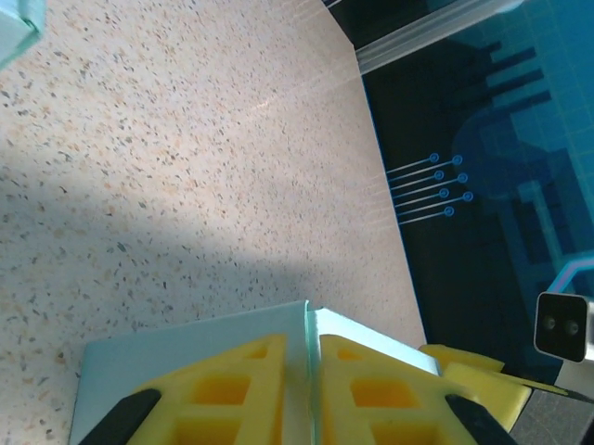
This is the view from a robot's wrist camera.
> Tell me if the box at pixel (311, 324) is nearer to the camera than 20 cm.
yes
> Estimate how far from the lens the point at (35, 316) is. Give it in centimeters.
Somewhere near 13.0 cm.
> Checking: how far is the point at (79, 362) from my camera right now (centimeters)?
13.8 cm.
